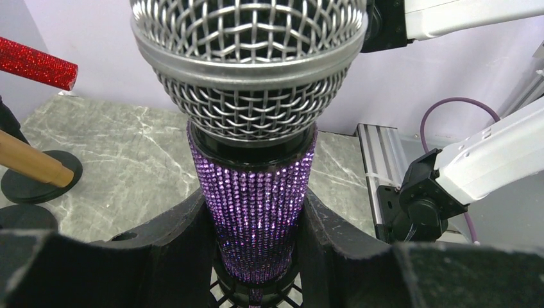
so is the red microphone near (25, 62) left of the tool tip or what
Yep
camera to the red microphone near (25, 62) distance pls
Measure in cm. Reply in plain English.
Estimated at 34 centimeters.
